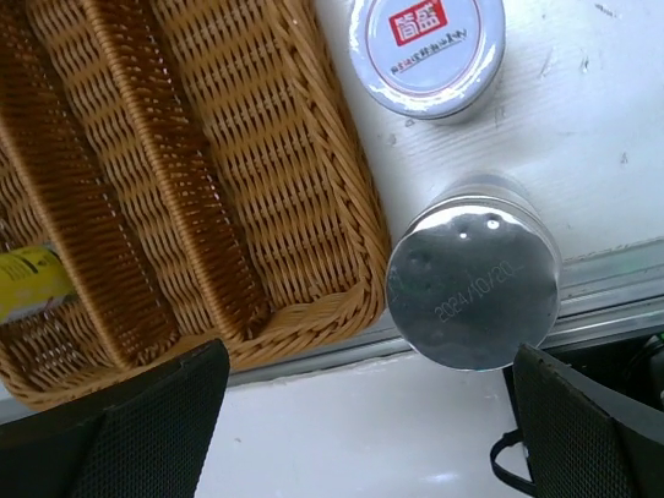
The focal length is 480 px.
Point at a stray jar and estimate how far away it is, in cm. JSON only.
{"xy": [428, 58], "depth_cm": 18.0}
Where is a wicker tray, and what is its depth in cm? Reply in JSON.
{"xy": [203, 110], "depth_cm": 29.5}
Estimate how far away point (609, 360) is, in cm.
29.9
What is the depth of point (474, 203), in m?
0.146
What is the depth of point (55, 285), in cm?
29.9
